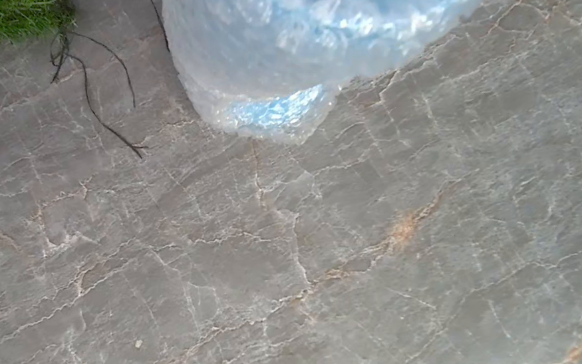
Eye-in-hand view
Q1. Depth-wise, which is further back, the spot at x=570, y=56 or the spot at x=253, y=12?
A1. spot at x=570, y=56

Q2. Is the separation between the spot at x=457, y=297 and the camera under 10 cm?
A2. No.

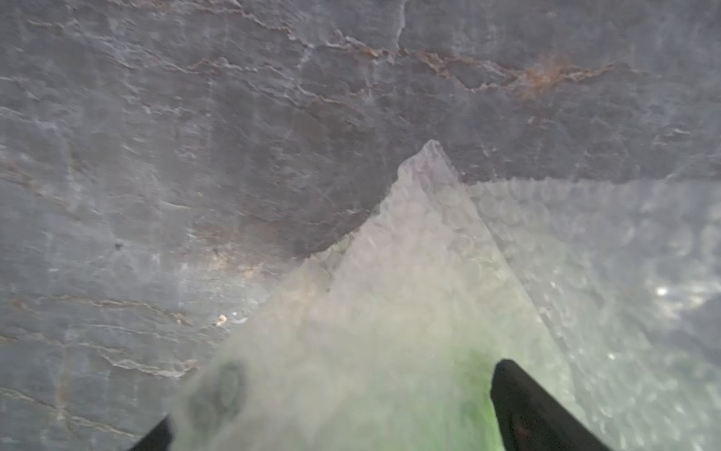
Q3. Is the separation between the spot at x=404, y=152 and the camera under 27 cm?
A3. Yes.

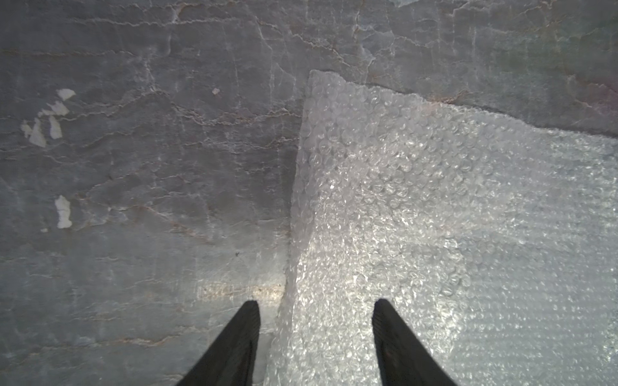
Q4. Is the separation between the spot at x=458, y=237 and the camera under 30 cm?
A4. Yes.

